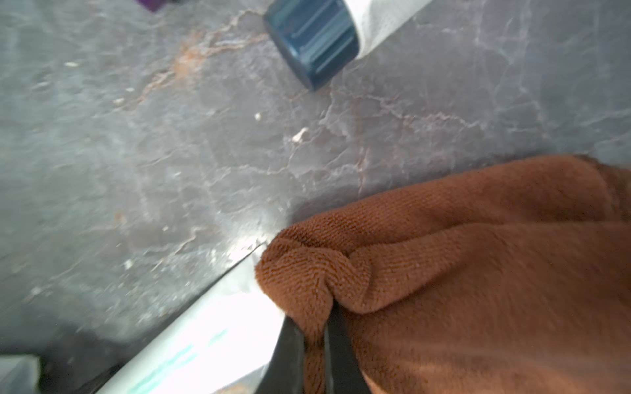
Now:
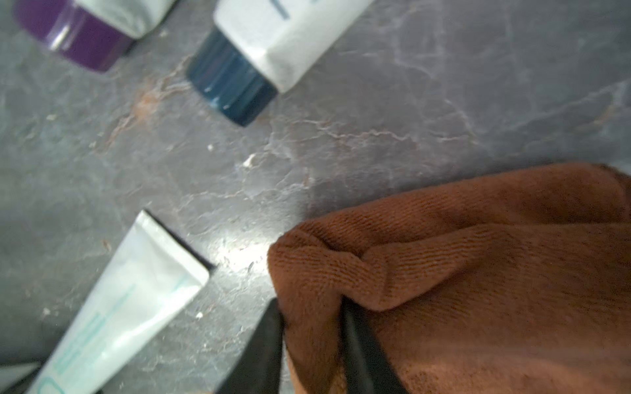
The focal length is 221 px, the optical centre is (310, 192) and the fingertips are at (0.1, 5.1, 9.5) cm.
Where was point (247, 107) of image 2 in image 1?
[329, 65]
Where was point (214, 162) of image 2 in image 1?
[260, 133]
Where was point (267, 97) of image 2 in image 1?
[348, 58]
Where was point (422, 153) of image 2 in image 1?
[488, 142]
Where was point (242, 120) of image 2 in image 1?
[317, 82]
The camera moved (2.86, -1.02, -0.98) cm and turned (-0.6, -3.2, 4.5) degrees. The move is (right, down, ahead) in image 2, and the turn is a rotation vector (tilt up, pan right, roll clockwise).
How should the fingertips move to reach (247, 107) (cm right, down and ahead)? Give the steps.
Match in image 1: (329, 65)
Lens distortion: small
Corrected for the turn = (329, 65) rotated by (0.6, 3.2, -4.5) degrees = (331, 60)
Shift in x = 331 - 247 = 84 px
Pixels from centre = 331 - 310 = 21 px
Depth = (focal length × move right - pixels from centre × move ahead) / shift = (221 × 2.86 - 21 × (-0.98)) / 84 = (632.06 - (-20.58)) / 84 = 652.64 / 84 = 7.8 cm
Right of the camera ≈ -2.2 cm
Down from the camera ≈ -2.8 cm
Offset = (right, down, depth) - fingertips = (-2.2, -2.8, 7.8) - (0.1, 5.1, 9.5) = (-2.3, -7.9, -1.7) cm
Would closing now pinch that exact spot? no
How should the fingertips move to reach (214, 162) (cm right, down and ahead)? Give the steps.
Match in image 1: (260, 133)
Lens distortion: small
Corrected for the turn = (260, 133) rotated by (0.6, 3.2, -4.5) degrees = (268, 135)
Shift in x = 268 - 214 = 54 px
Pixels from centre = 268 - 310 = -42 px
Depth = (focal length × move right - pixels from centre × move ahead) / shift = (221 × 2.86 - (-42) × (-0.98)) / 54 = (632.06 - 41.16) / 54 = 590.9 / 54 = 10.9 cm
Right of the camera = (x - centre x) × depth / focal length = (214 - 310) × 10.9 / 221 = -4.7 cm
Down from the camera = (y - centre y) × depth / focal length = (162 - 192) × 10.9 / 221 = -1.5 cm
Offset = (right, down, depth) - fingertips = (-4.7, -1.5, 10.9) - (0.1, 5.1, 9.5) = (-4.8, -6.6, 1.4) cm
Would closing now pinch that exact spot? no
